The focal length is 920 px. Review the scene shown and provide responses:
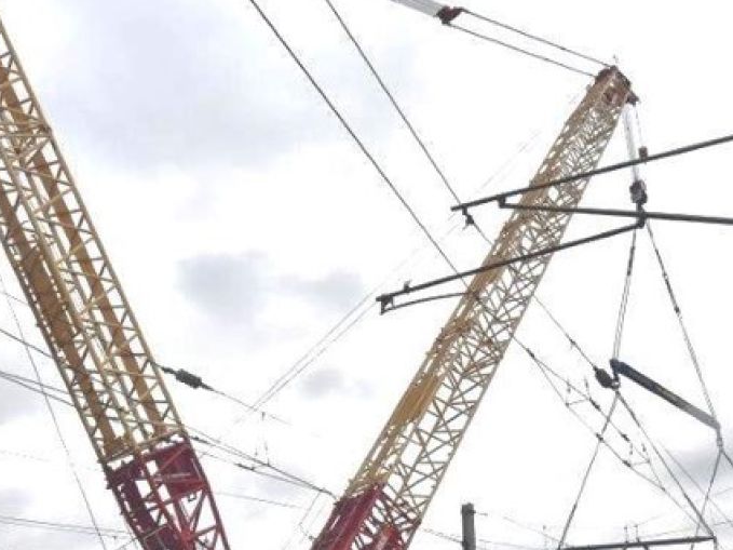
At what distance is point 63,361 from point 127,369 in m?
1.32

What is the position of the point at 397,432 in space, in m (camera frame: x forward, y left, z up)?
(26.26, -0.96, -4.60)

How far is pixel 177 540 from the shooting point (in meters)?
20.2

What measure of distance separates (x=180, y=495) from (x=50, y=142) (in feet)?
26.8

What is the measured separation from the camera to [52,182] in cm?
2080

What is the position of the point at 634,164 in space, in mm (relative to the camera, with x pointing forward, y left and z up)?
(7682, -2280, 915)

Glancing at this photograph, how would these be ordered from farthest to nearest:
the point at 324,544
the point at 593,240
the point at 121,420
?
the point at 324,544
the point at 121,420
the point at 593,240

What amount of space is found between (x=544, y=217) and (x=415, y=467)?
952 centimetres

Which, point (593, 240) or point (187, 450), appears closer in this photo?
point (593, 240)

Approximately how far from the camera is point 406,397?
89.0ft

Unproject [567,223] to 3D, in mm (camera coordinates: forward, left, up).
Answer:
(30199, -6725, 1653)

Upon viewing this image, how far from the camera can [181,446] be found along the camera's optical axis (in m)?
20.7

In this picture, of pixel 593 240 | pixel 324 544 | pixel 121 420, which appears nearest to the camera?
pixel 593 240

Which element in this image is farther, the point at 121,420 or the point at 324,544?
the point at 324,544

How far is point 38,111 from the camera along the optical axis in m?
21.1

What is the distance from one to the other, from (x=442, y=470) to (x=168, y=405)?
8.98 metres

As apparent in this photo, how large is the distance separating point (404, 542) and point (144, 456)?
332 inches

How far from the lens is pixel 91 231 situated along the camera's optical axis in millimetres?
21001

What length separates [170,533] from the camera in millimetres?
20367

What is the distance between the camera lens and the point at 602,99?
104ft

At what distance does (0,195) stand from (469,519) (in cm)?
1258

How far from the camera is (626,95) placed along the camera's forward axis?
3211 centimetres

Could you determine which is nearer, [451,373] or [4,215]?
[4,215]
